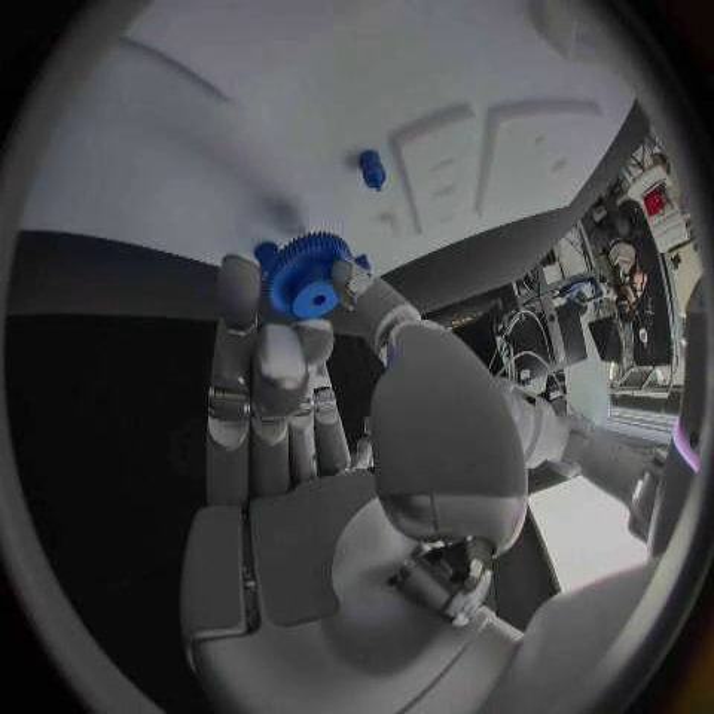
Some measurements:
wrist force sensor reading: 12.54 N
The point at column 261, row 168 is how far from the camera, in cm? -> It's about 8.8 cm away.
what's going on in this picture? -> a grey robot hand is holding a blue gear by a pale surface with another small blue part on it, and there's cluttered equipment off to the right.
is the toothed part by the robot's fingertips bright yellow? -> no, the toothed part is blue.
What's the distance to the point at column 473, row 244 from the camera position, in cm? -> Somewhere near 24.0 cm.
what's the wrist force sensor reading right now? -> it's reading 12.54 N.
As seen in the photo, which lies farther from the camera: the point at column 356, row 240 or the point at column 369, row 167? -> The point at column 356, row 240 is deeper.
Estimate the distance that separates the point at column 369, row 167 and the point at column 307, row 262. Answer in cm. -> Around 6.0 cm.
